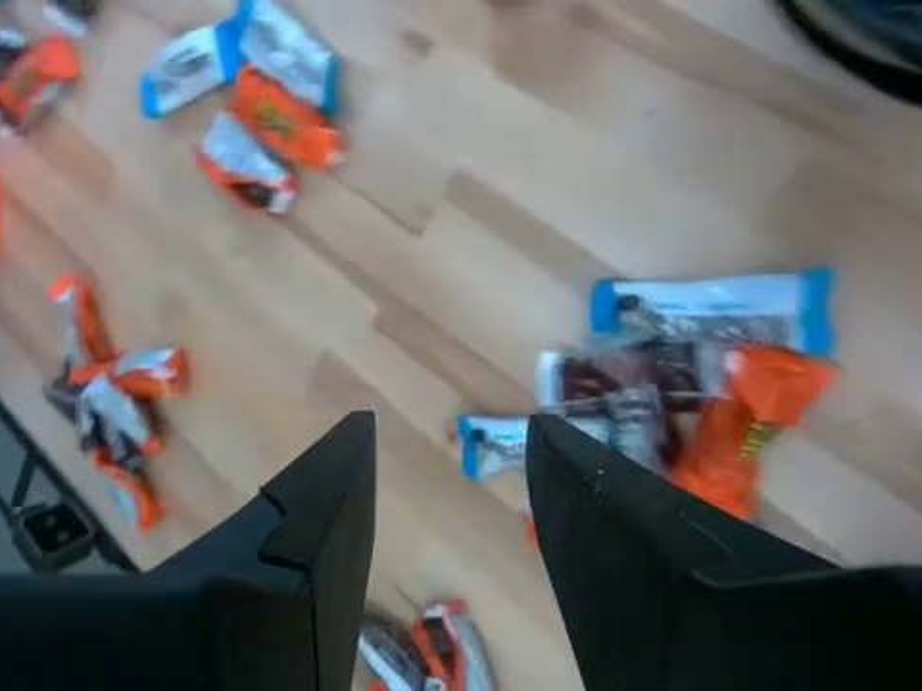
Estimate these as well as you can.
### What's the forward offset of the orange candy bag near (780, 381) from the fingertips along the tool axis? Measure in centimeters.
approximately 12.7 centimeters

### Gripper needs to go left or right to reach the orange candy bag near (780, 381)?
right

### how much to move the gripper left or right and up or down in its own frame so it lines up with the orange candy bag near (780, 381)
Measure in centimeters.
13.5 centimeters to the right; 4.4 centimeters down

